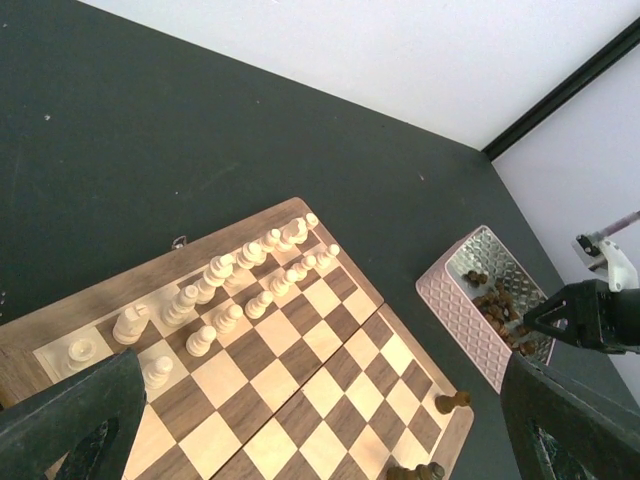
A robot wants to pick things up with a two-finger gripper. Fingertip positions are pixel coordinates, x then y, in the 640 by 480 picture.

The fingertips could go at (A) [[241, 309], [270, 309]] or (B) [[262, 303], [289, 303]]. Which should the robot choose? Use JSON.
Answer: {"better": "A", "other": "finger_hits_object"}

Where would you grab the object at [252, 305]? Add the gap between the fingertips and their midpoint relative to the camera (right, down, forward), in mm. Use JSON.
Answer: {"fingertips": [[249, 293], [264, 319]], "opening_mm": 24, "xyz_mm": [-51, 50, 309]}

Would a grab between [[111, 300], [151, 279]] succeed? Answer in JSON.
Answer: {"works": false, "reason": "misses"}

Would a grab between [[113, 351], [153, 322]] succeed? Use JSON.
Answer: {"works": true}

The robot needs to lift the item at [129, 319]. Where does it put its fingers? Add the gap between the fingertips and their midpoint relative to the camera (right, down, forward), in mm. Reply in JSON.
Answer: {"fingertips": [[119, 307], [141, 353]], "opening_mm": 33, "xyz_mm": [-120, 55, 246]}

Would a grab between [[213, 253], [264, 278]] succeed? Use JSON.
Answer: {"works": true}

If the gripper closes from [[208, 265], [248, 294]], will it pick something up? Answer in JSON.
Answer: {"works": false, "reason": "slips"}

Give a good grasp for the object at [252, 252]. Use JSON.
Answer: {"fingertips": [[219, 254], [256, 283]]}

